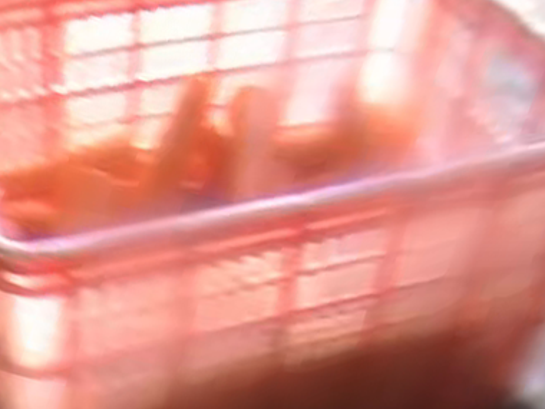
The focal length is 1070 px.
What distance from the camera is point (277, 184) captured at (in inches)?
43.94

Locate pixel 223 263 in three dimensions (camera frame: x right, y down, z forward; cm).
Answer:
(-3.2, 3.8, 69.7)

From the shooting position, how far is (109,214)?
3.206 ft

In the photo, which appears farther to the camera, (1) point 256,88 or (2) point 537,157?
(1) point 256,88

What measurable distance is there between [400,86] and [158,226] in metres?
0.454

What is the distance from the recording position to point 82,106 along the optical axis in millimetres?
951

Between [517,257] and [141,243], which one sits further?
[517,257]

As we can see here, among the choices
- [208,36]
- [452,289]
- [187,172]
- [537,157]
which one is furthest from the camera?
[187,172]

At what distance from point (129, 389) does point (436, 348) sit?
10.27 inches

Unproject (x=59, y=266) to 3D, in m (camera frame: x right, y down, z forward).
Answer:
(-0.130, 0.037, 0.644)

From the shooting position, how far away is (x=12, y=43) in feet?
2.914

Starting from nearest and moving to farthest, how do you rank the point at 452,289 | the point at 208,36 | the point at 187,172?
the point at 452,289 → the point at 208,36 → the point at 187,172

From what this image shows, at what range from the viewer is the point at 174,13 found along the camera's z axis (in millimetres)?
916

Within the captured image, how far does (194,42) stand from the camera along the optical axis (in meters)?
0.950

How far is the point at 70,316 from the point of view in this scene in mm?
667

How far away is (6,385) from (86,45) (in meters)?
0.322

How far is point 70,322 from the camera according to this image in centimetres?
67.1

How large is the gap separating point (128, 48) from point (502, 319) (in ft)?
1.253

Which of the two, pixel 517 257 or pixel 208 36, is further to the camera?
pixel 208 36

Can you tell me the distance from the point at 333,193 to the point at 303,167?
16.45 inches

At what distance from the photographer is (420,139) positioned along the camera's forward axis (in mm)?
1094

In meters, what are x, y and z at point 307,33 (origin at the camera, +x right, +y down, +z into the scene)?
(0.031, -0.157, 1.027)
